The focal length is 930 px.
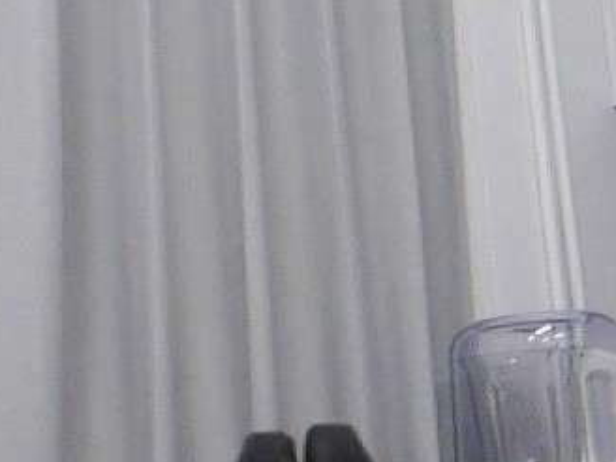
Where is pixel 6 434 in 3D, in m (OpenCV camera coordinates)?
(-0.263, 0.178, 0.806)

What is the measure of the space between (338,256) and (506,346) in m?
0.240

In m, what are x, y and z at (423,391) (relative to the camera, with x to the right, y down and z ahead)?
(0.139, 0.194, 1.114)

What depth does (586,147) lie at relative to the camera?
1.475m

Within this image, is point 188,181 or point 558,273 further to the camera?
point 558,273

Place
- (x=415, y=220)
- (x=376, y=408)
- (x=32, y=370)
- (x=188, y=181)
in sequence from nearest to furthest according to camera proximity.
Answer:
1. (x=32, y=370)
2. (x=188, y=181)
3. (x=376, y=408)
4. (x=415, y=220)

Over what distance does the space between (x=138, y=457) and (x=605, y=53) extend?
1083 mm

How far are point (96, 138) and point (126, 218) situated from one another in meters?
0.087

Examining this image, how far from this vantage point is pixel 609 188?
149.3 cm

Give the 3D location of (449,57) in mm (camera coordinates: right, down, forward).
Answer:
(207, -253, 1369)

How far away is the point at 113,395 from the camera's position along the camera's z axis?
892 mm

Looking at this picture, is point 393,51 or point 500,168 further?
point 500,168

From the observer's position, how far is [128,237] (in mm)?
936

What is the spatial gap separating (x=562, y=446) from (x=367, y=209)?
366 millimetres

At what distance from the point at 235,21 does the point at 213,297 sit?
12.98 inches

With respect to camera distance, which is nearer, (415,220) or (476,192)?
(415,220)

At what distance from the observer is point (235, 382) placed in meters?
0.974

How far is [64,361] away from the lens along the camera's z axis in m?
0.857

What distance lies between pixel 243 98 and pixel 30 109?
10.01 inches

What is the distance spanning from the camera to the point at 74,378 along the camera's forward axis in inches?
33.97

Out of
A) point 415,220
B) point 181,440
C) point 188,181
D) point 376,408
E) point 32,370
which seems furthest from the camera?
point 415,220

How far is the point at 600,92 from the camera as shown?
1.537 m

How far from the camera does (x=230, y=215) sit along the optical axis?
1.013 meters
